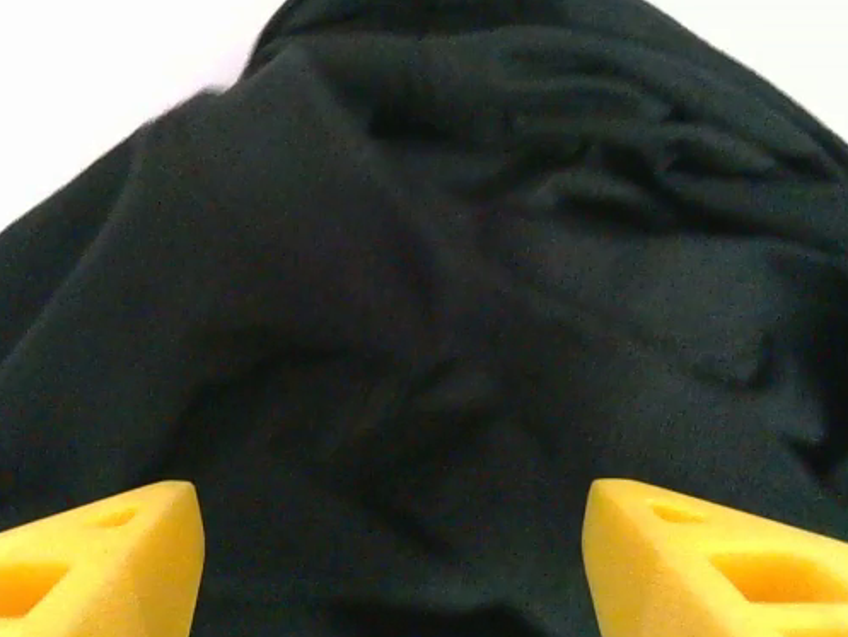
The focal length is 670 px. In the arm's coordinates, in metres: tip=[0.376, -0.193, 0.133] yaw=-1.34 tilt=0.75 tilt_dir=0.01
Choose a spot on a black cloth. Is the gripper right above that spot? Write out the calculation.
Black cloth: at (495, 248)
Spot straight below the gripper: (335, 493)
Gap right in the picture ≈ 0.040 m
Gap up in the picture ≈ 0.060 m
Picture right, in the arm's axes = (cos(yaw), sin(yaw)) = (cos(-1.34), sin(-1.34)) = (0.229, -0.973)
Picture up, in the arm's axes = (-sin(yaw), cos(yaw)) = (0.973, 0.229)
Move = gap right × picture right + gap up × picture up = 0.040 × (0.229, -0.973) + 0.060 × (0.973, 0.229) = (0.068, -0.025) m
Target = tip + move = (0.376, -0.193) + (0.068, -0.025) = (0.444, -0.218) m
Distance to move = √(0.068² + (-0.025)²) = 0.072 m
Lined up (within 0.02 m)? 0.072 ≥ 0.02, so no
